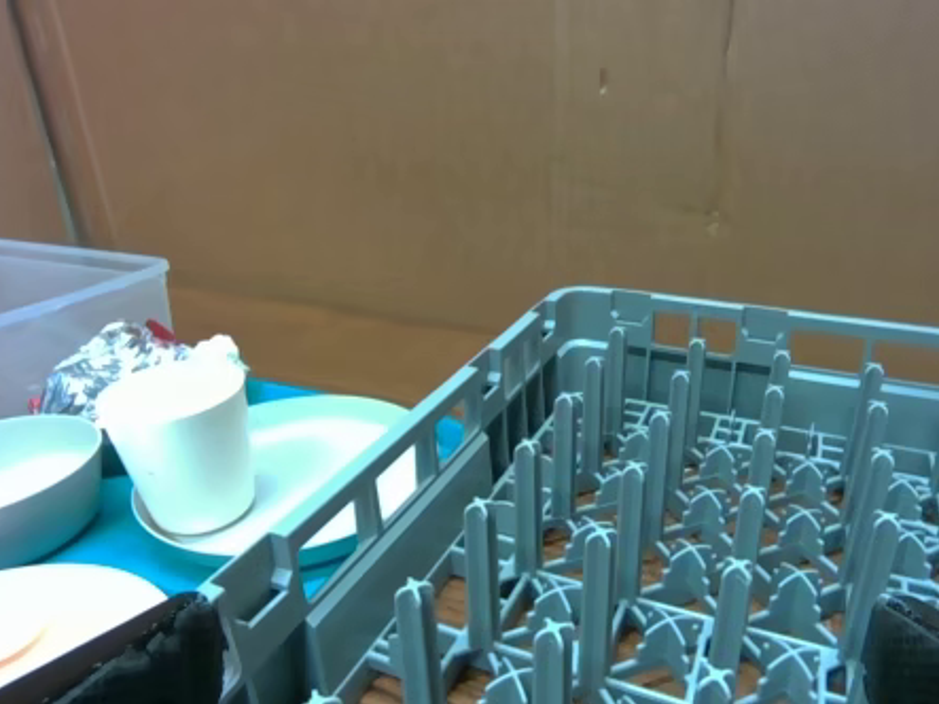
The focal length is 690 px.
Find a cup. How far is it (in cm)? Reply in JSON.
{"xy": [170, 410], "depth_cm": 36.3}
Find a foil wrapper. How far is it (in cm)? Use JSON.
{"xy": [128, 348], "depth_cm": 46.8}
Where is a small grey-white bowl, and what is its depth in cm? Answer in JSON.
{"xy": [13, 467], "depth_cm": 43.8}
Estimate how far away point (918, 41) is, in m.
0.47
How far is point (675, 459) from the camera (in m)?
0.42
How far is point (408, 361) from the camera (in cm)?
65.0
